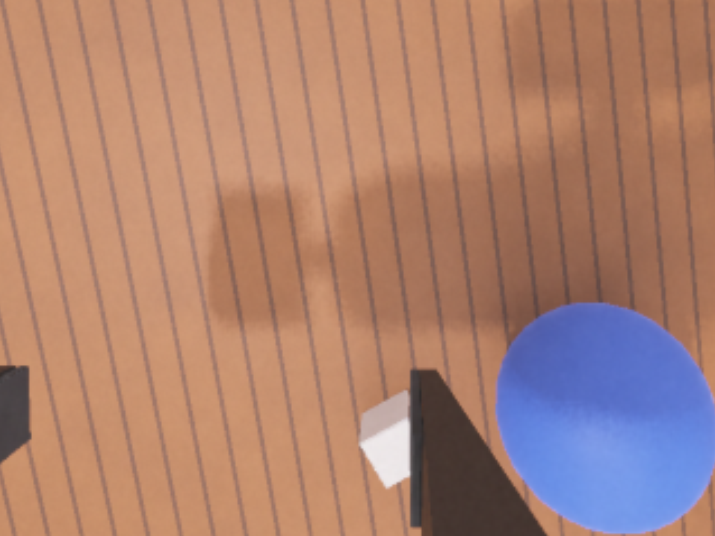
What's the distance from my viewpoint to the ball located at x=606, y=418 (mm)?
about 143 millimeters
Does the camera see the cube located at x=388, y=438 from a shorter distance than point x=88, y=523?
yep
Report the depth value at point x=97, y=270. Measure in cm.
about 20.5 centimeters
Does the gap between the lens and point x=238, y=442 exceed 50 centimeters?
nope
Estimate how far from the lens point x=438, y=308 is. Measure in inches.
about 8.0 inches
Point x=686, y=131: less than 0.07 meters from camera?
nope
